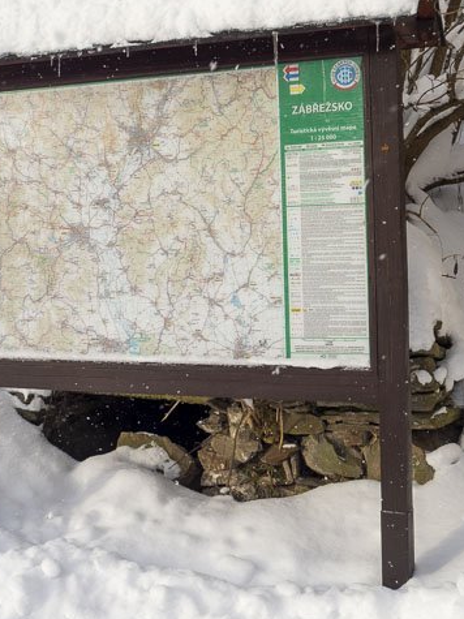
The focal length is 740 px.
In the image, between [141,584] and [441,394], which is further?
[441,394]

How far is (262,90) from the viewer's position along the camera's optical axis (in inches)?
131

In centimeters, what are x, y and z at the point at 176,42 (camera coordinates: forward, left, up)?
(312, 24, 117)

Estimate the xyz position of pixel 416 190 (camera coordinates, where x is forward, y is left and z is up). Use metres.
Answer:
(5.14, -1.28, 0.83)

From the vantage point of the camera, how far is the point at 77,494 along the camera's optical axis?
13.8ft

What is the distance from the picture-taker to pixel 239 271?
136 inches

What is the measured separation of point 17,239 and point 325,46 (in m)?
1.79

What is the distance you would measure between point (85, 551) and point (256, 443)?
1.21 metres

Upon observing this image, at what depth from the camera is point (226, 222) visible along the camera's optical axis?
3.44 meters

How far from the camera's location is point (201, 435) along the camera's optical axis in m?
4.89

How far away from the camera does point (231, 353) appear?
3489 millimetres

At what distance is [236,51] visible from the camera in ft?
10.8

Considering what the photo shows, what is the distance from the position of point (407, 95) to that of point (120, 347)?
8.09 feet

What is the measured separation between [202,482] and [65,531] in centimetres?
95

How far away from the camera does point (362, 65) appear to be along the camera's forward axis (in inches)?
125

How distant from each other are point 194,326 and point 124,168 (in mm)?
838

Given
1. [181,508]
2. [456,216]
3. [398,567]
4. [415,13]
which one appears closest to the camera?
[415,13]

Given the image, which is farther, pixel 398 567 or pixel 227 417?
pixel 227 417

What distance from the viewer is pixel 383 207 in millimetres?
3214

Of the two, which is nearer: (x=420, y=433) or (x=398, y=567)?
(x=398, y=567)

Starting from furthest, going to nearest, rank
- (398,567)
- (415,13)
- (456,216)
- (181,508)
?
(456,216), (181,508), (398,567), (415,13)

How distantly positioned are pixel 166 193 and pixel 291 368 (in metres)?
1.00

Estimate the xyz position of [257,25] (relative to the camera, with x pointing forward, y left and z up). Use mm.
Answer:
(2993, -110, 1188)
